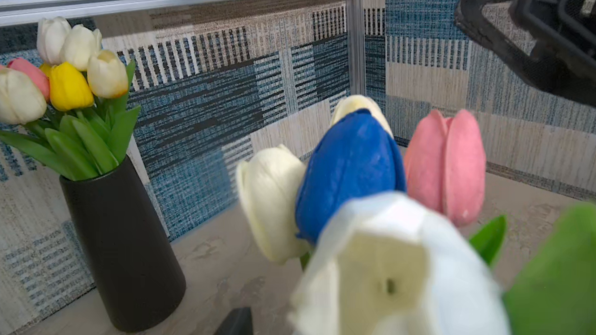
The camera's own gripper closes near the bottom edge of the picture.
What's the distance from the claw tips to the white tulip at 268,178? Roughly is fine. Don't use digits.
Two inches.
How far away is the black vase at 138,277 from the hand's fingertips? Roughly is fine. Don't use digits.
Sixteen inches.
